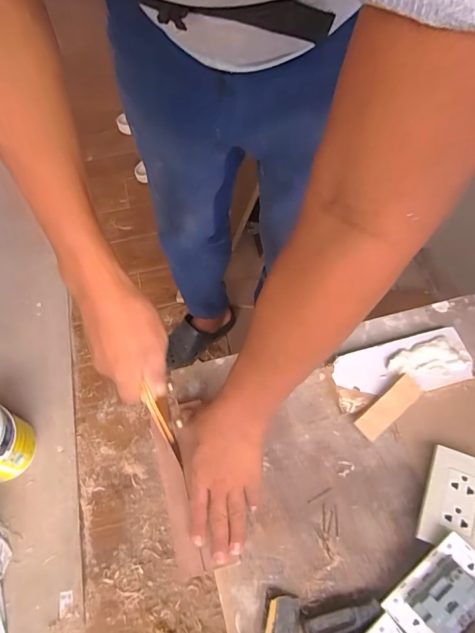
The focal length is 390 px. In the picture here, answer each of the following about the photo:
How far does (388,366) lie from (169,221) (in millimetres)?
461

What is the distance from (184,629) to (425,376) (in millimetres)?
728

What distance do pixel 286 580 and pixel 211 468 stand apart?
0.552 ft

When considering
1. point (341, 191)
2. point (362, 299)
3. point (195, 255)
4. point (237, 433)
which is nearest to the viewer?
point (341, 191)

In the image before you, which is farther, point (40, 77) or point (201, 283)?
point (201, 283)

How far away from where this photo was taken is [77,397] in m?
1.06

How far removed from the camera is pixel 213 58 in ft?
1.43

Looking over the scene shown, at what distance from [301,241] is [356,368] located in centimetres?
35.2

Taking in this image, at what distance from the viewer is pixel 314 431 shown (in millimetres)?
537

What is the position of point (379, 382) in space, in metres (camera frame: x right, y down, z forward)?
(0.198, 0.093, 0.553)

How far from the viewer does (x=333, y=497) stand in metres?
0.49

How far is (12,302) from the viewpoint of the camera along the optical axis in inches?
50.37

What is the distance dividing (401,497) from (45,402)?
0.92 meters

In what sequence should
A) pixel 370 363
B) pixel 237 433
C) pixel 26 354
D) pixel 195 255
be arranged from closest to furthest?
pixel 237 433 < pixel 370 363 < pixel 195 255 < pixel 26 354

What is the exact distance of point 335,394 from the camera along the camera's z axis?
0.56m

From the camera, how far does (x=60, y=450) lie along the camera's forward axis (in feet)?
3.17

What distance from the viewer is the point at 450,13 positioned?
143mm

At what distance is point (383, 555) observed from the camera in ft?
1.52

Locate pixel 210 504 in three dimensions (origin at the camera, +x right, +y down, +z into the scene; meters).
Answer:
(-0.032, 0.223, 0.447)

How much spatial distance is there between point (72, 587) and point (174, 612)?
238 millimetres

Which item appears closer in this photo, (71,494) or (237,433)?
(237,433)

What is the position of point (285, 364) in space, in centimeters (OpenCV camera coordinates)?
(3.7, 3.8, 30.7)

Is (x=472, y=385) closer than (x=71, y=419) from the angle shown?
Yes
